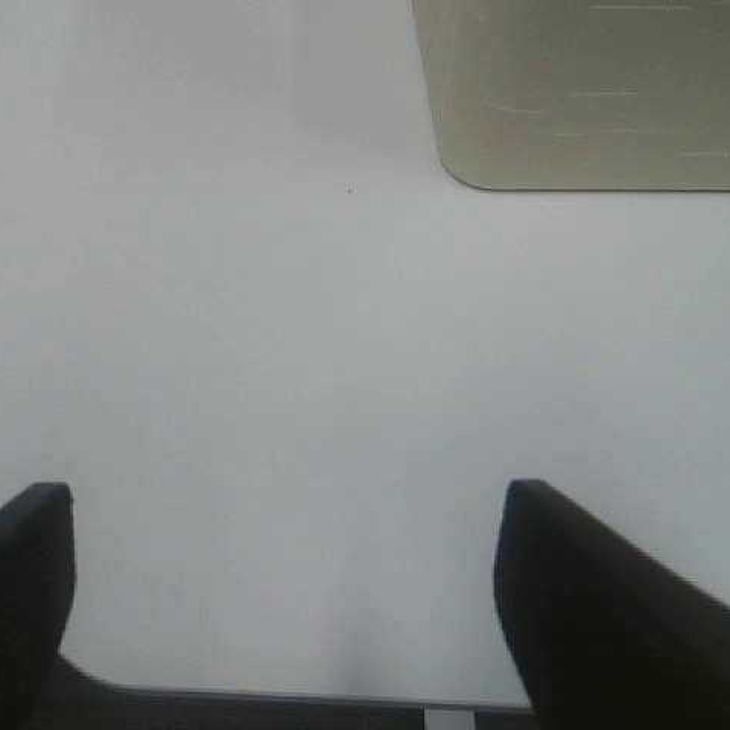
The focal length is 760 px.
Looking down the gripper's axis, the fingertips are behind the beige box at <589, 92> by 30.0 cm.
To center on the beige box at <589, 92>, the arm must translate right.
